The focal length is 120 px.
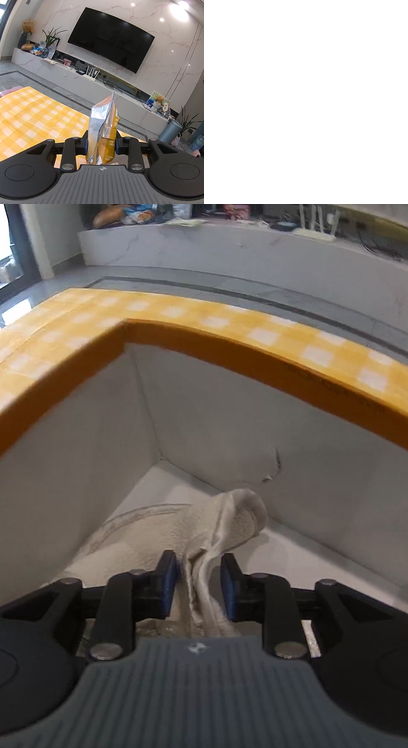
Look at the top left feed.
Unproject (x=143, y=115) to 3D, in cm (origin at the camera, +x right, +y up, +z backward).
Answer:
(65.8, -22.0, -177.9)

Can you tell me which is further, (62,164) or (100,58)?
(100,58)

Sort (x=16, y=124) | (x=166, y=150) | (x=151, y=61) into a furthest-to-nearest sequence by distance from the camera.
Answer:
1. (x=151, y=61)
2. (x=16, y=124)
3. (x=166, y=150)

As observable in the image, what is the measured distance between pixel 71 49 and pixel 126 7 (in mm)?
1221

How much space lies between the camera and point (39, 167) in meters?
0.05

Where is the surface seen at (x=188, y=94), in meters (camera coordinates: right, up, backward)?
(1.646, 0.157, -1.805)

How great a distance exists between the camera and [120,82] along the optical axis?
193.3 centimetres

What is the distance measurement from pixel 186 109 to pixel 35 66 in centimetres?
293.5

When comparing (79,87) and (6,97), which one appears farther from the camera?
(79,87)

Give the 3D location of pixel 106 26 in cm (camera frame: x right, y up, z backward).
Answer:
(7.5, 116.5, -154.3)

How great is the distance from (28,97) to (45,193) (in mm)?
573

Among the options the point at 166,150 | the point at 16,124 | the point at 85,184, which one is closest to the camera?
the point at 85,184

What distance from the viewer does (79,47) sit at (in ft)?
5.88

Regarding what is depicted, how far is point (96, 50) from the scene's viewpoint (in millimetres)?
1695

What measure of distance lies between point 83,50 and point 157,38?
50.03 inches

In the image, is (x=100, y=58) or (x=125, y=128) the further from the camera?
(x=100, y=58)

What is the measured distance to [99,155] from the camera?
0.365 ft

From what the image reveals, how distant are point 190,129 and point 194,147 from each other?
477 millimetres

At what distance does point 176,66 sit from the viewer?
1.69 meters

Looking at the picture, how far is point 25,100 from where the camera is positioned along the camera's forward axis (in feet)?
1.53

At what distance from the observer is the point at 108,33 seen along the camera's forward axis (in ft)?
5.18

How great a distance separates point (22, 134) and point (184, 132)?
280.5 cm

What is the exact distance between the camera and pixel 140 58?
1648mm
